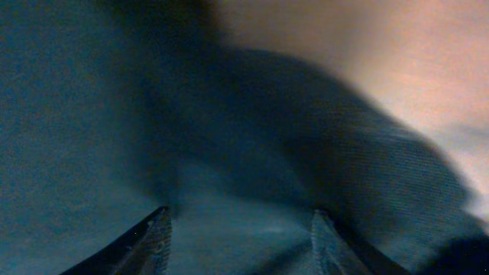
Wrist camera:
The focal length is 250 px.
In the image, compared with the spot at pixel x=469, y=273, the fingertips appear higher.
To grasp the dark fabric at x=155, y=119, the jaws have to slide left.
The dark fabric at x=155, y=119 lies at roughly 9 cm from the camera.
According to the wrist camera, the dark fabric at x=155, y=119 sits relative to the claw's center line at 4 cm up.
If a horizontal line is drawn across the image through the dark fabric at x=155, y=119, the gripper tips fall below it.
